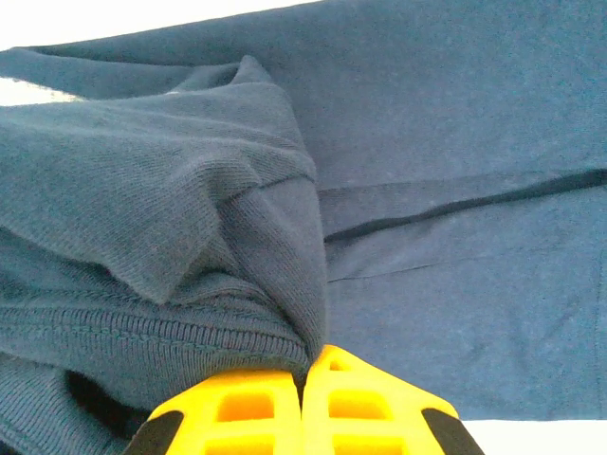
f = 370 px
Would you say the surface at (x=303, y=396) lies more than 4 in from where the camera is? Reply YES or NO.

NO.

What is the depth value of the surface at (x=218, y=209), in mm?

78 mm.

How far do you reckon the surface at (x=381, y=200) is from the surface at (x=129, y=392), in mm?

144 mm.

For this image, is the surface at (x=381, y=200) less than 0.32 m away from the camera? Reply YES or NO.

YES.

